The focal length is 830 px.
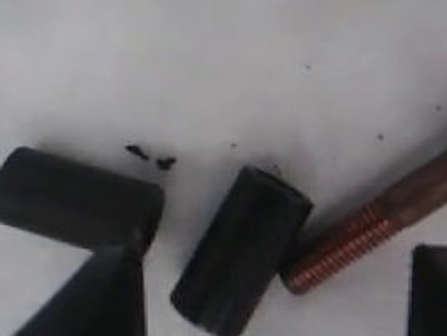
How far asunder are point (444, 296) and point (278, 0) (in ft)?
0.304

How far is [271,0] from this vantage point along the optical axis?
17.6 centimetres

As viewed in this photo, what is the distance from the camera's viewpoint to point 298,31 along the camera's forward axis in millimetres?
175

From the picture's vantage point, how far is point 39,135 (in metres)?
0.183

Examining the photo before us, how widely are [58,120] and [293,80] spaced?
2.04 inches

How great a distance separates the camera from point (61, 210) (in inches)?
6.72

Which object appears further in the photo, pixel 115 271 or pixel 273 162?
pixel 273 162

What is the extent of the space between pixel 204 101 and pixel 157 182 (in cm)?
2.0

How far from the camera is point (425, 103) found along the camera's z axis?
0.173 meters

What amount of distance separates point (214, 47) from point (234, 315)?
0.056 m

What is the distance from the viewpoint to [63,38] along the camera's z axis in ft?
0.596

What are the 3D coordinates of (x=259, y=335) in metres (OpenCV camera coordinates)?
(0.008, 0.035, 0.180)

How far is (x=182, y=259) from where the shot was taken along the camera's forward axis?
181 mm

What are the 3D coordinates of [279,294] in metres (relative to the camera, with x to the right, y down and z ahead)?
(0.012, 0.027, 0.179)

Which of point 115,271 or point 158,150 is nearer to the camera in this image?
point 115,271

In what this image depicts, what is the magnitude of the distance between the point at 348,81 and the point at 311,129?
0.013 meters

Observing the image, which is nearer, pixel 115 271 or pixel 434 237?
pixel 115 271

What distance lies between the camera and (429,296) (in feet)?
0.345

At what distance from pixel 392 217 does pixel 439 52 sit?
1.42 inches

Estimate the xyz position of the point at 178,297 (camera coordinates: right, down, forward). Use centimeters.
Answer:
(-0.9, 2.7, 17.6)

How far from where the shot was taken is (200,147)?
0.179 metres
